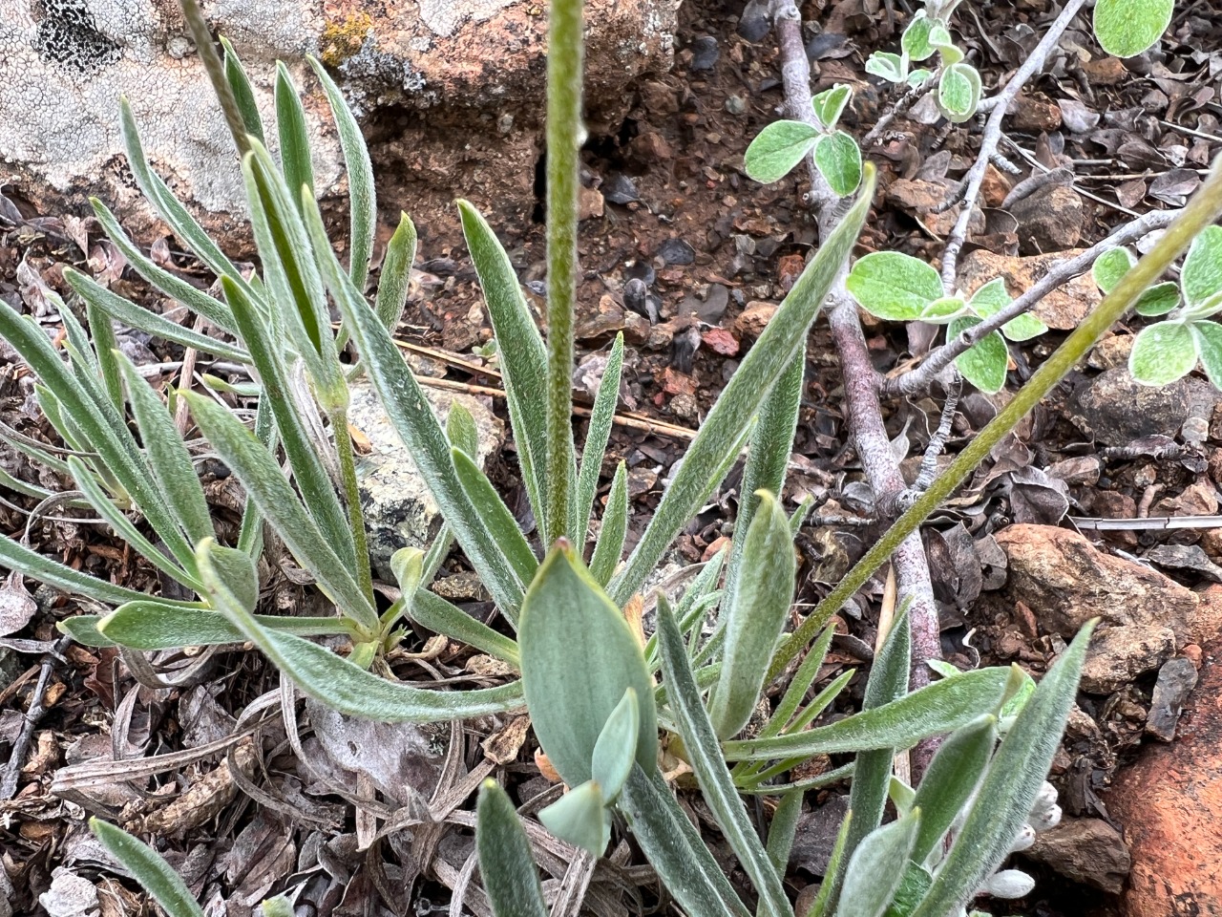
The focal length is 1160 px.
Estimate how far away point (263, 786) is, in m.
0.220
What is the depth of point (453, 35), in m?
0.295
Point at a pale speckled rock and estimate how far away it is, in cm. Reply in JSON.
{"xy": [400, 475], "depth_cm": 25.4}
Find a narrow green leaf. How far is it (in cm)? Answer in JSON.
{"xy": [742, 401], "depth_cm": 17.0}
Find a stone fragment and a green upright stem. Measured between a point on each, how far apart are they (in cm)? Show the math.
Stone fragment: pixel (1089, 584), depth ~ 24.2 cm
Green upright stem: pixel (353, 499), depth ~ 20.9 cm
Difference across the image ~ 14.8 cm
Depth difference = 24.2 - 20.9 = 3.3 cm
Total distance = sqrt(difference across the image**2 + depth difference**2) = sqrt(14.8**2 + 3.3**2) = 15.2 cm
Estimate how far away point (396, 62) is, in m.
0.292
